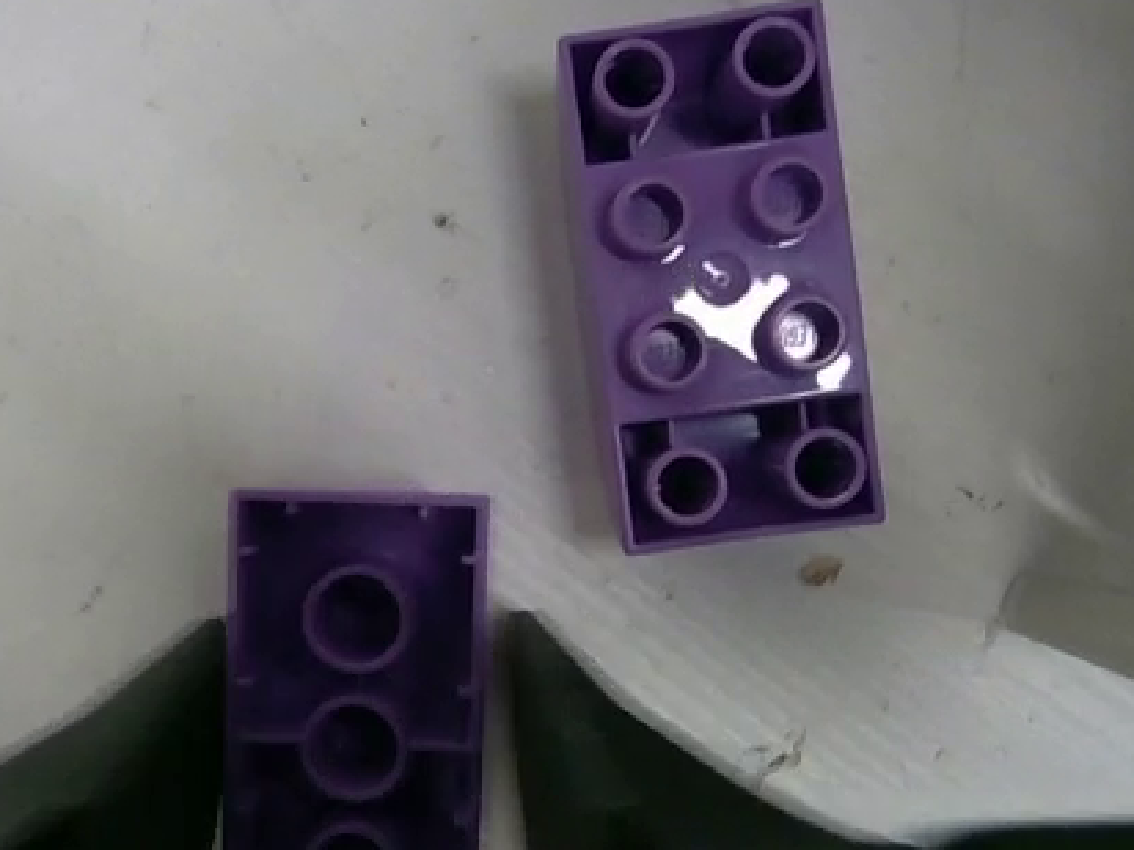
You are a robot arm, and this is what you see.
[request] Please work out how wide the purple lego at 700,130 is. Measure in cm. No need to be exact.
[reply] I'd put it at 3 centimetres.
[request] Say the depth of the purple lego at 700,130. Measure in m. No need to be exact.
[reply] Somewhere near 0.13 metres.
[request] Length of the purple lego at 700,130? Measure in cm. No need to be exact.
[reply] I'd put the purple lego at 700,130 at 6 centimetres.
